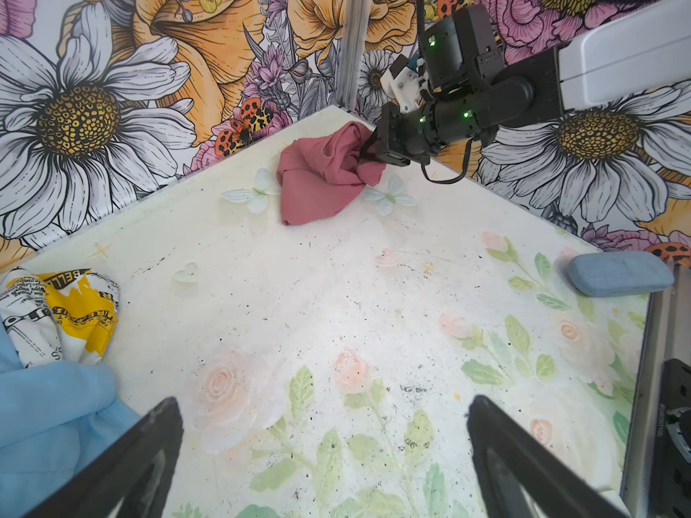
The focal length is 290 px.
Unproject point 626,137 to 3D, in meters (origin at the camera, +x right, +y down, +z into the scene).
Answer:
(0.451, -0.185, 0.494)

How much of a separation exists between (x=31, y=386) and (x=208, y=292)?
7.27 inches

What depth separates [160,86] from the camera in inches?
16.50

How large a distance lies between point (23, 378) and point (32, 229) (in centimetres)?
27.5

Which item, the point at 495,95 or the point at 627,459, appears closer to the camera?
the point at 495,95

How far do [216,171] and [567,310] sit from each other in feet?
2.03

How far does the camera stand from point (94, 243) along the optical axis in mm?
407

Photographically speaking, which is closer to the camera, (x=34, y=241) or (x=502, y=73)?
(x=502, y=73)

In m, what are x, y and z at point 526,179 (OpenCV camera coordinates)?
(0.371, -0.154, 0.621)

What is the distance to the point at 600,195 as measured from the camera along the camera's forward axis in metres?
0.56

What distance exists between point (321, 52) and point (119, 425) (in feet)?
2.34

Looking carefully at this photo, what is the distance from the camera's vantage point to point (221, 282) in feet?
1.32

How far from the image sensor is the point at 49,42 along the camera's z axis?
0.30 metres

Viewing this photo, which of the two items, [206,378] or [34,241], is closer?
[206,378]

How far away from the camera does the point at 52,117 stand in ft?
1.12

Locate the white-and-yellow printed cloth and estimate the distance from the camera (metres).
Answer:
[61,314], 0.287 metres

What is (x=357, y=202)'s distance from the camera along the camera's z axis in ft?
1.74

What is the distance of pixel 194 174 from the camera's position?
0.53 meters
